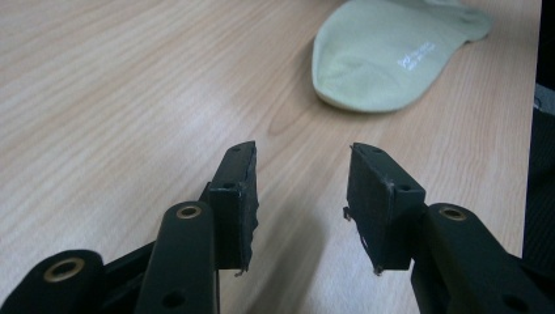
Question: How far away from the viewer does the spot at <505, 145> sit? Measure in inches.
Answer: 6.4

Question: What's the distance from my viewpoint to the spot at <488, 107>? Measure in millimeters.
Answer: 179

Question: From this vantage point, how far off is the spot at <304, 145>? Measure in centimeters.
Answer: 13.8

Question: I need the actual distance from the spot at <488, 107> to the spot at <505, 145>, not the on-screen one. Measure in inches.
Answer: 1.2

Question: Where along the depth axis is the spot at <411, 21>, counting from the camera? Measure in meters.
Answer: 0.208

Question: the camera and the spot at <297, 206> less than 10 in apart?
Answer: Yes.

